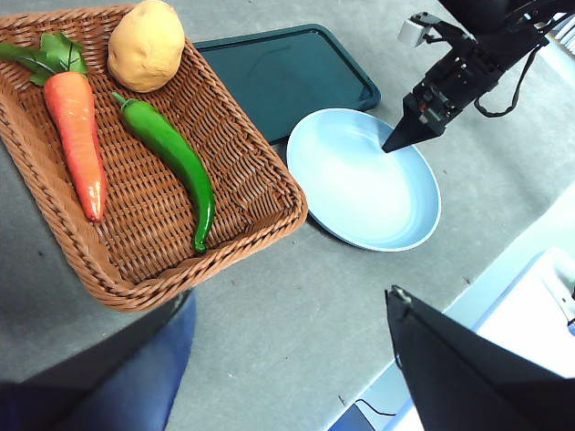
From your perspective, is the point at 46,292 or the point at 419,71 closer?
the point at 46,292

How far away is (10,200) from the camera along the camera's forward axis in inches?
13.67

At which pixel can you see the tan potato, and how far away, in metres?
(147, 45), 0.382 metres

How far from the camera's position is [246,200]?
40.1cm

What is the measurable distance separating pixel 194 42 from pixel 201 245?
28.7 cm

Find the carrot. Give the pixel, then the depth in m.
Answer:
(75, 135), 0.349 m

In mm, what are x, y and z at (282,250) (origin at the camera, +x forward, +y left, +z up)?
(414, 5, -35)

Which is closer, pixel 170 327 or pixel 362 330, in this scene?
pixel 170 327

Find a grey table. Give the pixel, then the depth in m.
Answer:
(295, 309), 0.388 m

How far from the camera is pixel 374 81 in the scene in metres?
0.612

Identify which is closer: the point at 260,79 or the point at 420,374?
the point at 420,374

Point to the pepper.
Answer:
(172, 153)

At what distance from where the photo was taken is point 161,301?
292 mm

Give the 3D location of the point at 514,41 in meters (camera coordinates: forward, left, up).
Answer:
(0.383, -0.210, 0.162)

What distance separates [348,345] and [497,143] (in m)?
0.438

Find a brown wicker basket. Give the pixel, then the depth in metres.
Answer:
(260, 212), 0.393 metres

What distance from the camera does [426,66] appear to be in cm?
68.4

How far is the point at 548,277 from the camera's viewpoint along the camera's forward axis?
1.717 feet

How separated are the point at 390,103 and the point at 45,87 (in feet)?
1.418

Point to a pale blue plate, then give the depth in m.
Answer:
(368, 200), 0.487 m

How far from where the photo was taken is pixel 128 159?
0.392 meters

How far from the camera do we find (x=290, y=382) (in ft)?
1.158

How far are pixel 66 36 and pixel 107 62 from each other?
0.166ft
